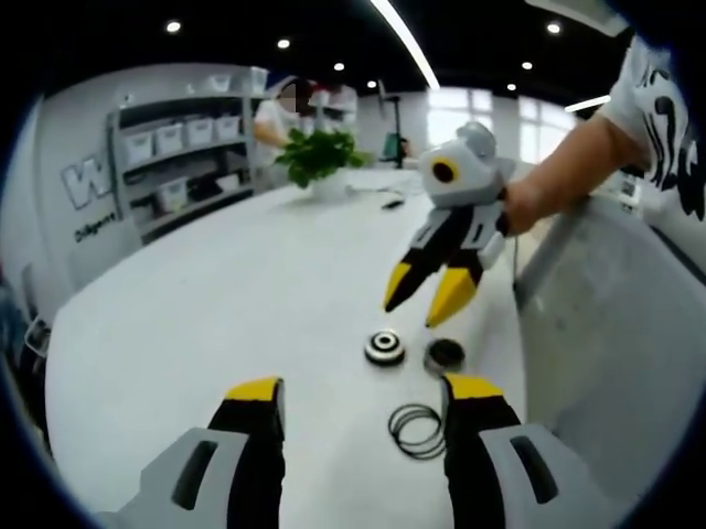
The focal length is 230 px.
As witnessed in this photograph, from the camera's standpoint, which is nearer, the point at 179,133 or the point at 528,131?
the point at 179,133

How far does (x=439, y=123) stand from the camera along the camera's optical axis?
3917 mm

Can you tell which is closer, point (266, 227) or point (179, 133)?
point (266, 227)

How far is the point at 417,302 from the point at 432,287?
4.7cm

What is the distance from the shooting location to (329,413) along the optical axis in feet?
0.583

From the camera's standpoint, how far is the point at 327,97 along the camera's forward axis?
9.629 ft

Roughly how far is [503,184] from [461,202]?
0.173 feet

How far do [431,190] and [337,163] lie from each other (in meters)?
0.655

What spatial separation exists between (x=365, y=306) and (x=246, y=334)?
0.530ft

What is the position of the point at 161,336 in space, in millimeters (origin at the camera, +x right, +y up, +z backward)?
(-301, -100, -253)

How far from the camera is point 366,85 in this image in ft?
12.543

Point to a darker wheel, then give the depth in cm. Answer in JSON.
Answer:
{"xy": [444, 353], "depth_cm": 20.8}

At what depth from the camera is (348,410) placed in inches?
7.11

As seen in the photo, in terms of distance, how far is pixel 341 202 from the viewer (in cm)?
85.8

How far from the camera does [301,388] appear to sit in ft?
0.661

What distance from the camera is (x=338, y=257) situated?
44.3 cm

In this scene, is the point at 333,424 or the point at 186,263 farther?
the point at 186,263

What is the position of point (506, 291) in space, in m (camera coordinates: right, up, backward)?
(0.231, -0.032, -0.314)
